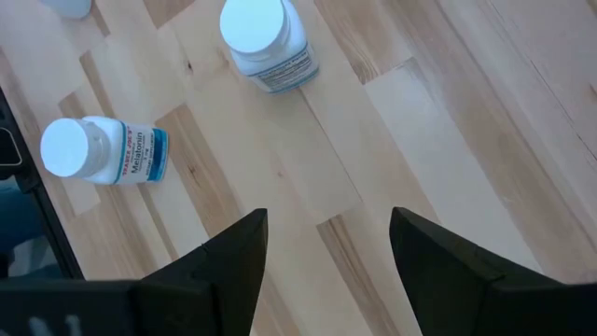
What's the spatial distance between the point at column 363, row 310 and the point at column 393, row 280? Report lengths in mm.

Around 34 millimeters.

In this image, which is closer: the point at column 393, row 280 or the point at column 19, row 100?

Looks like the point at column 393, row 280.

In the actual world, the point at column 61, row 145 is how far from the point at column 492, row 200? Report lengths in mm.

Roughly 303 millimeters in a straight line.

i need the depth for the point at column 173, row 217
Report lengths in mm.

I'd say 275 millimeters.

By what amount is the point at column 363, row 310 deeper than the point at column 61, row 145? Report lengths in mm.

Around 41 millimeters deeper.

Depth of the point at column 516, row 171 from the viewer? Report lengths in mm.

217 millimeters from the camera.

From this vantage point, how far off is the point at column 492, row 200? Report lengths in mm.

Maybe 220 millimeters.

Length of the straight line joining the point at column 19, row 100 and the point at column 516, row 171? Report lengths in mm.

It's about 468 millimeters.

